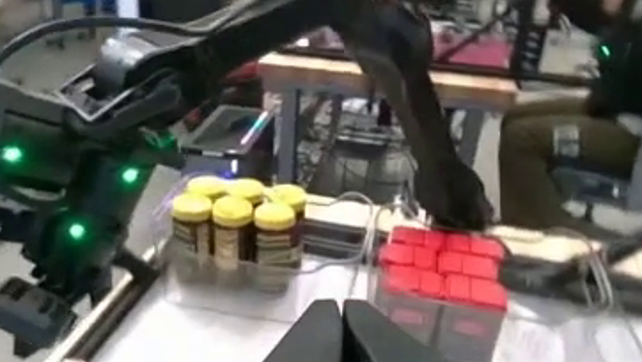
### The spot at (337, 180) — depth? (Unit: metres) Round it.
2.6 metres

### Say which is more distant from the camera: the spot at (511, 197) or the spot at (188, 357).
the spot at (511, 197)

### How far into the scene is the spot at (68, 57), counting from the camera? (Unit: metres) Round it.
4.7 metres

